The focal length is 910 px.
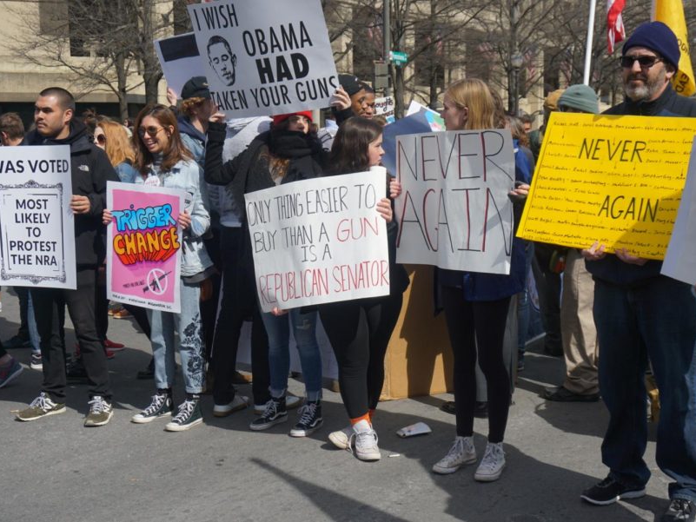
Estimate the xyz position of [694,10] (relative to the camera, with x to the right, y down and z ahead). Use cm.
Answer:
(994, -718, 2632)

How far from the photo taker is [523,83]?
30828 millimetres

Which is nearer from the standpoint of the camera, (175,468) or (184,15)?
(175,468)

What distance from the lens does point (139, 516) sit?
428 centimetres

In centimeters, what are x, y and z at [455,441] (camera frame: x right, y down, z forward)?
(56, 95, 479)

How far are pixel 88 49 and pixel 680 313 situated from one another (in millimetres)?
21932

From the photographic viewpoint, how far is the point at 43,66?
25369 millimetres

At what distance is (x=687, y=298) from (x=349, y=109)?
7.31ft

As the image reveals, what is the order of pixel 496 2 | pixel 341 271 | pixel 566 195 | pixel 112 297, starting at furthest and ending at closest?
pixel 496 2 > pixel 112 297 > pixel 341 271 > pixel 566 195

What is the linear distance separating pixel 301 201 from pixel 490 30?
2436 cm

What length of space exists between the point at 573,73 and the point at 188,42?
24.6 m

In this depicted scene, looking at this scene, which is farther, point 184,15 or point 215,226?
point 184,15

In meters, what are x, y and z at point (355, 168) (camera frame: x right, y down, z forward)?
(0.04, -0.50, 4.93)

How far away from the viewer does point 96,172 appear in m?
5.78

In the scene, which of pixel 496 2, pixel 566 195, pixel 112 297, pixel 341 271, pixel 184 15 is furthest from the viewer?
pixel 496 2

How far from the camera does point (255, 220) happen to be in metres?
5.12

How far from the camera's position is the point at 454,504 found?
4.34 m

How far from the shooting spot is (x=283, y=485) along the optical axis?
15.2ft

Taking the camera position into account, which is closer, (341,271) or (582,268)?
(341,271)

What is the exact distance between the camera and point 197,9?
5.41 m

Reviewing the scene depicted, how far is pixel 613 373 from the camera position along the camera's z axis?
13.7 feet

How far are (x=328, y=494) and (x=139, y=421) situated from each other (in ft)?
5.69

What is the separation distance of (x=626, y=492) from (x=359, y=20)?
2262 cm
